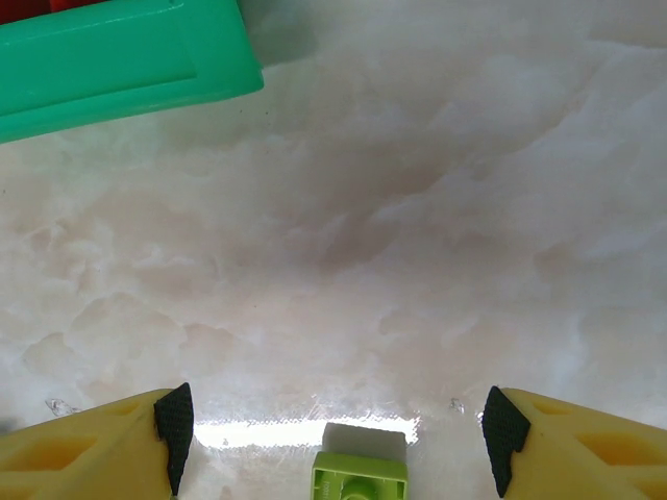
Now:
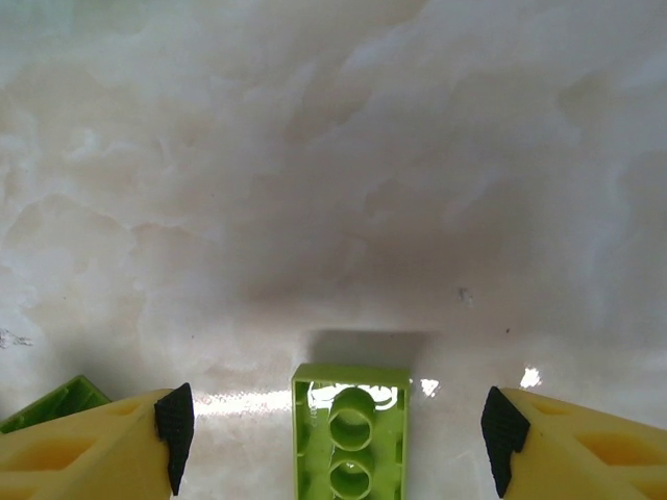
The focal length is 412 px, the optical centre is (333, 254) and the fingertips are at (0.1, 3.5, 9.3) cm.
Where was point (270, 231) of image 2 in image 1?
[301, 340]
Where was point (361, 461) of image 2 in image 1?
out of view
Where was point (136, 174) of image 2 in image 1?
[192, 283]
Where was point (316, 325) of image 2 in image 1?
[333, 419]
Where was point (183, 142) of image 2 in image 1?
[235, 262]
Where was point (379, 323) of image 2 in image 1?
[386, 422]
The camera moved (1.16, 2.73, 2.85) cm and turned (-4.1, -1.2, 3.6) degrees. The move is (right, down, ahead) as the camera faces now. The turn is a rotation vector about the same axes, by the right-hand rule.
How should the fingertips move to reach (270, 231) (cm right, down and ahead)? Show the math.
Match in image 1: (301, 340)
Lens distortion: small
With the camera's turn undone = (301, 340) rotated by (4.1, 1.2, -3.6) degrees = (314, 311)
Disparity in y = 311 - 231 = 80 px
Pixels from centre = 311 - 254 = 57 px
Depth = (focal length * move down - pixels from centre * move ahead) / disparity = (412 * 2.73 - 57 * 2.85) / 80 = (1124.76 - 162.45) / 80 = 962.31 / 80 = 12.0 cm
Right of the camera = (x - centre x) * depth / focal length = (270 - 333) * 12.0 / 412 = -1.8 cm
Down from the camera = (y - centre y) * depth / focal length = (231 - 254) * 12.0 / 412 = -0.7 cm
Offset = (right, down, depth) - fingertips = (-1.8, -0.7, 12.0) - (0.1, 3.5, 9.3) = (-1.9, -4.2, 2.7) cm
Between the fingers? no
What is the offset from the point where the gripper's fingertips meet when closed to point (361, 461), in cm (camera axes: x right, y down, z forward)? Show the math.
Match in image 1: out of view, so can't triangulate
Estimated depth ~ 11.6 cm
Right of the camera = (x - centre x) * depth / focal length = (361 - 333) * 11.6 / 412 = 0.8 cm
Down from the camera = (y - centre y) * depth / focal length = (461 - 254) * 11.6 / 412 = 5.8 cm
Offset = (right, down, depth) - fingertips = (0.8, 5.8, 11.6) - (0.1, 3.5, 9.3) = (0.7, 2.3, 2.3) cm
Between the fingers? no
